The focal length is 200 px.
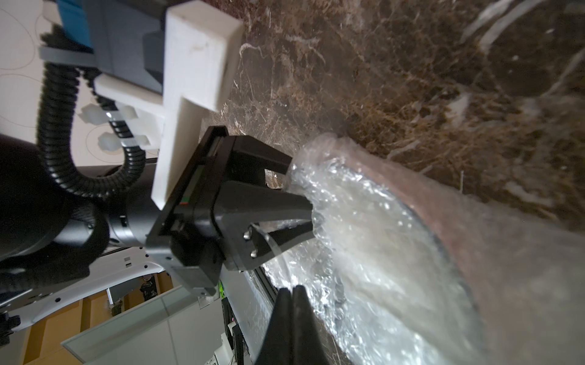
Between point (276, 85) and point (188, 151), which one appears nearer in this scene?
point (188, 151)

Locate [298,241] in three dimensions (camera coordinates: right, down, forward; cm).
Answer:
(0.5, 3.8, 14.0)

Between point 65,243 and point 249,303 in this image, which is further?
point 249,303

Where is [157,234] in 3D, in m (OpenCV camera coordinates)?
(-0.065, 0.024, 0.099)

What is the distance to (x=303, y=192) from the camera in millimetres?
120

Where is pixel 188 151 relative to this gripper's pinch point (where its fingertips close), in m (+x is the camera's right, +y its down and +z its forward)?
(-0.058, -0.067, 0.020)

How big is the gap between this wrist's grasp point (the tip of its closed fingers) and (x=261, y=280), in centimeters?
36.2

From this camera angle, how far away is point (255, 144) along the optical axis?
148 mm

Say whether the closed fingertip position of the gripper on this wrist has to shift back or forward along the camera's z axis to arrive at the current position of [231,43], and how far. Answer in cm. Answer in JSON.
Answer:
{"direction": "back", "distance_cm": 2.1}

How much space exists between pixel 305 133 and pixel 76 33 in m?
0.160

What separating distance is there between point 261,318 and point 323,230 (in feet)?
1.568

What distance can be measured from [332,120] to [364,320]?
5.29 inches

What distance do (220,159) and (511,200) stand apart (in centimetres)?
15.5

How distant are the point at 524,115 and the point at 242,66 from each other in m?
0.283

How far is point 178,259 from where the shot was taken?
0.102 meters

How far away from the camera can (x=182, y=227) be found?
0.105m

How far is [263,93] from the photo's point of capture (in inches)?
9.96

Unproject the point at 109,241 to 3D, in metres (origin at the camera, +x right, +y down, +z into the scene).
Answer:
(-0.120, 0.037, 0.135)

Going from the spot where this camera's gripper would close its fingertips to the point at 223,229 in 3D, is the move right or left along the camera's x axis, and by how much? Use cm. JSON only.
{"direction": "left", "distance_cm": 3.7}

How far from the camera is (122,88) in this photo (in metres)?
0.080

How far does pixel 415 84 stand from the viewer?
11.7 cm

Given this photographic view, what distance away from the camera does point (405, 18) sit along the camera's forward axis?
11.4cm

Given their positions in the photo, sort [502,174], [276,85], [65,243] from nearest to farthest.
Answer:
[502,174] → [65,243] → [276,85]

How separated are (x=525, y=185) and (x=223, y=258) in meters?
0.161

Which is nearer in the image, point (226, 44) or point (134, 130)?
point (226, 44)

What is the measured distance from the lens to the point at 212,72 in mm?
75

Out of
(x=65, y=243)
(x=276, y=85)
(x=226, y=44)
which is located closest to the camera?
(x=226, y=44)
